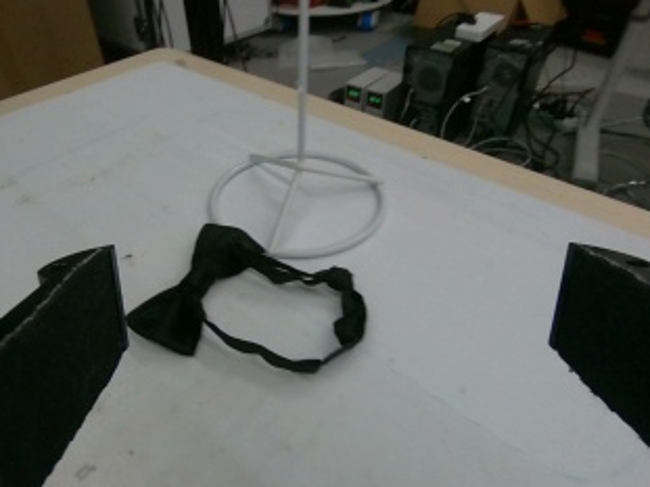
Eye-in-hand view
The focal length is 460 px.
closer: the surface at (456,116) or the surface at (412,475) = The surface at (412,475).
shallower of the surface at (325,320) and the surface at (525,264) = The surface at (325,320).
the surface at (636,122) depth = 1906 mm.
range the surface at (412,475) to the surface at (287,47) = 2737 mm.
larger camera distance the surface at (287,47) or the surface at (638,458) = The surface at (287,47).
point-to-point distance the surface at (525,264)–the surface at (325,320) = 142 mm.
